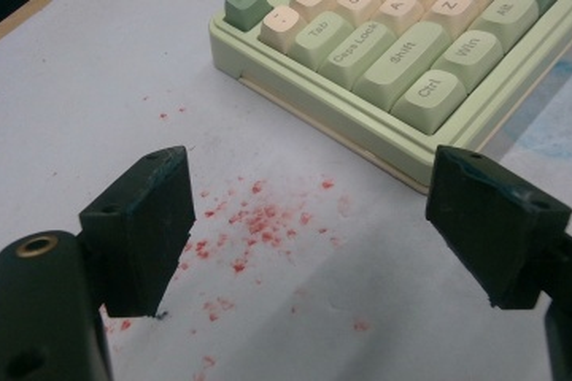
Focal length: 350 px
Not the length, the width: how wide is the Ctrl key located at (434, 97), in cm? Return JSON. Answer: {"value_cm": 2.3}
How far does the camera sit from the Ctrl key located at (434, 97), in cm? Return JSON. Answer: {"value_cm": 12.0}
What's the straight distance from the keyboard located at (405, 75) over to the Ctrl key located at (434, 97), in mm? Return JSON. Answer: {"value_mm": 15}
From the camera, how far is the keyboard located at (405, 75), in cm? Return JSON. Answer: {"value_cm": 12.8}
